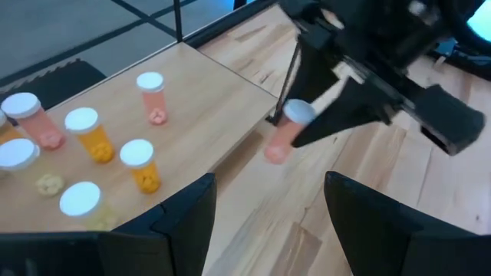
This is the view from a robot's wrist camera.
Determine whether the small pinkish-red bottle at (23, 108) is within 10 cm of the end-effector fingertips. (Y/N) N
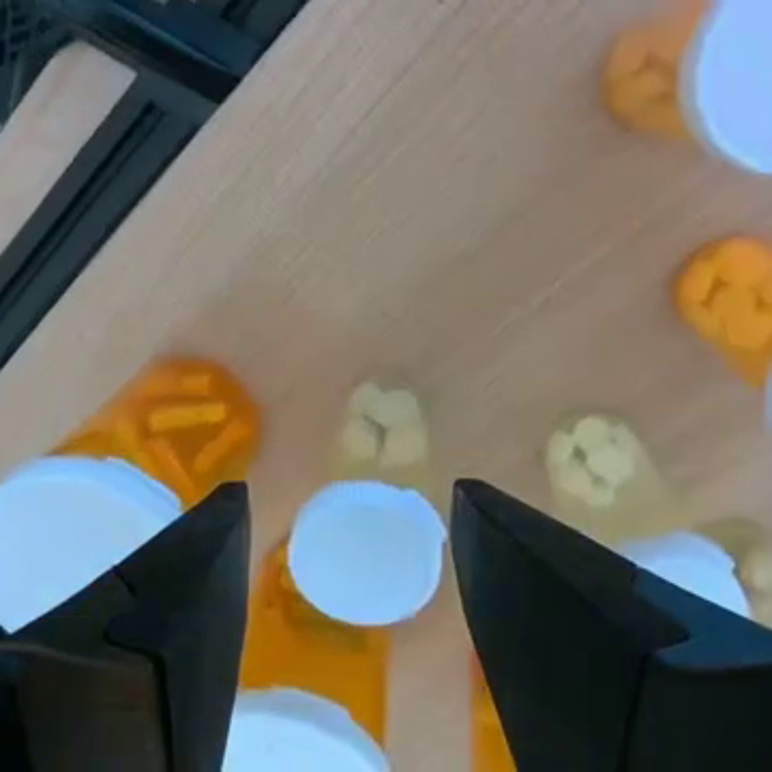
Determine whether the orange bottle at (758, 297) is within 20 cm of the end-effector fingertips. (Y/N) Y
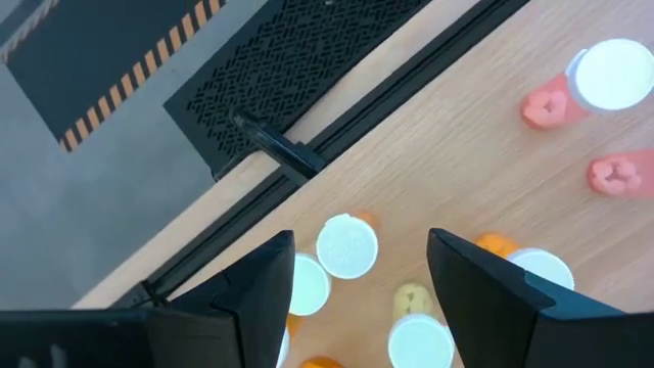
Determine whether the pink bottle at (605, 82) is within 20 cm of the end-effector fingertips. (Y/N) Y
